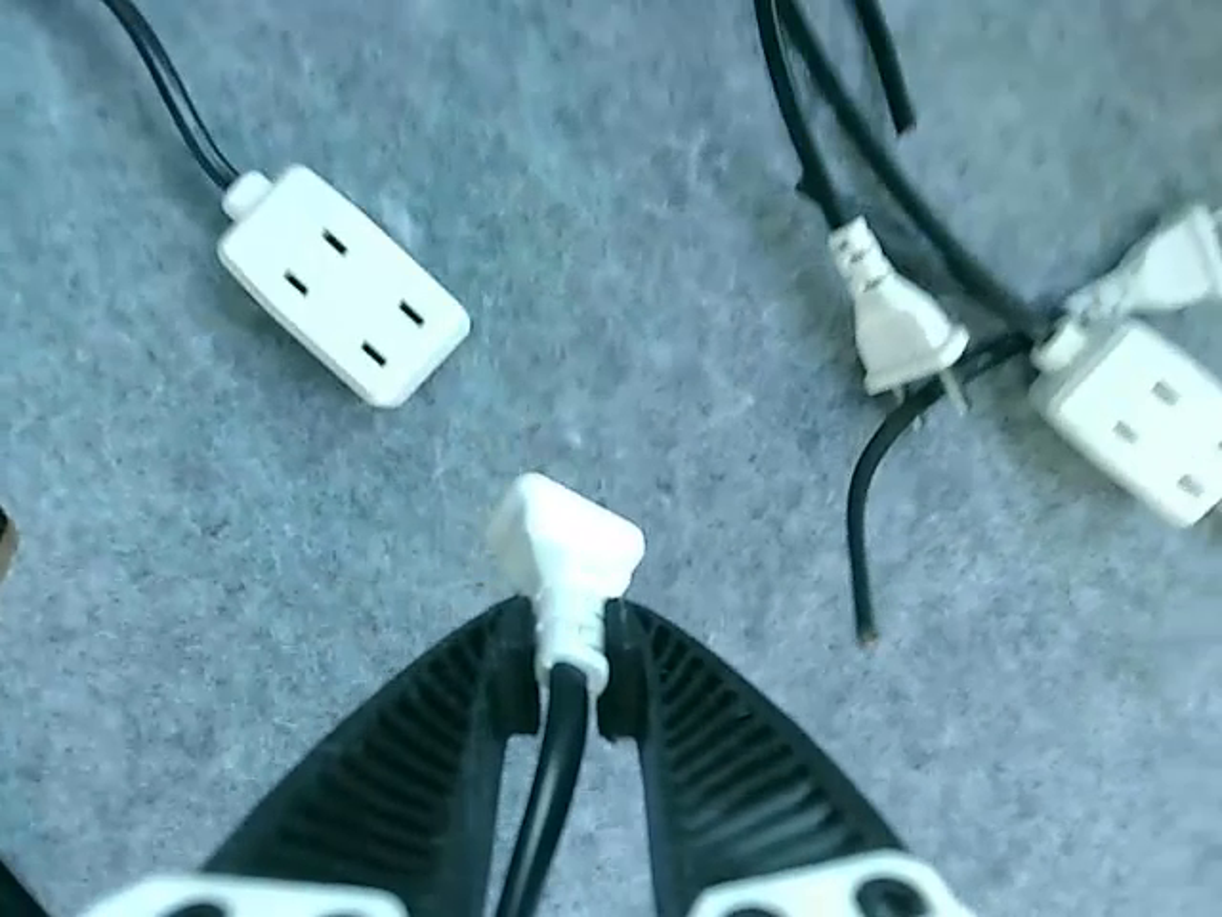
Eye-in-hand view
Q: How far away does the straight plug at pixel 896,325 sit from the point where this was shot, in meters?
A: approx. 0.20 m
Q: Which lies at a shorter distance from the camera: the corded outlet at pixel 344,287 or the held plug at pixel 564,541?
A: the held plug
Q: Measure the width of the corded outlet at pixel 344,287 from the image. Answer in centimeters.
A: approx. 3 cm
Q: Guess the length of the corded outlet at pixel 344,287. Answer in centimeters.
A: approx. 6 cm
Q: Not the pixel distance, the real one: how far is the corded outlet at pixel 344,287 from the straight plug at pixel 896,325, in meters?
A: approx. 0.12 m
